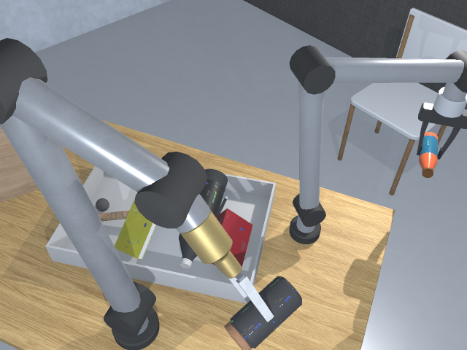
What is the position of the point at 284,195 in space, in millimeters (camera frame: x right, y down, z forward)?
(173, 70, 1580)

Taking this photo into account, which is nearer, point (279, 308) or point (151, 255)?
point (279, 308)

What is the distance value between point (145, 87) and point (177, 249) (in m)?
2.181

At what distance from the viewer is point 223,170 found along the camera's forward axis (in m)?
1.659

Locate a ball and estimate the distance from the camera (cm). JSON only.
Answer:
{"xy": [102, 205], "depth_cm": 149.3}

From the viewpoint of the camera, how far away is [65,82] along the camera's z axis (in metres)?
3.412

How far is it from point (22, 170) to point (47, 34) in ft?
8.349

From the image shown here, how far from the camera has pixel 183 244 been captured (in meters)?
1.313

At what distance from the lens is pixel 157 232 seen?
1.466 metres

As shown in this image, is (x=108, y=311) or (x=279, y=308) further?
(x=108, y=311)

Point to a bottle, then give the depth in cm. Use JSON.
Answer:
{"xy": [428, 154], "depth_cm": 135.0}

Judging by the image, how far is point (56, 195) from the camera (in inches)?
33.25

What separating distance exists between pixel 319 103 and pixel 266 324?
49.5 cm

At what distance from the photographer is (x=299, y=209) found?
137.0 cm

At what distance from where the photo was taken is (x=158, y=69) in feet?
11.602

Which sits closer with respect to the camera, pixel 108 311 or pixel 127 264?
pixel 108 311

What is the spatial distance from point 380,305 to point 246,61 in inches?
84.00

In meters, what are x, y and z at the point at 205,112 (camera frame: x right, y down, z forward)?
(-0.191, -0.425, 3.191)

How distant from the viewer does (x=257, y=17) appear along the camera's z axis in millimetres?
4090
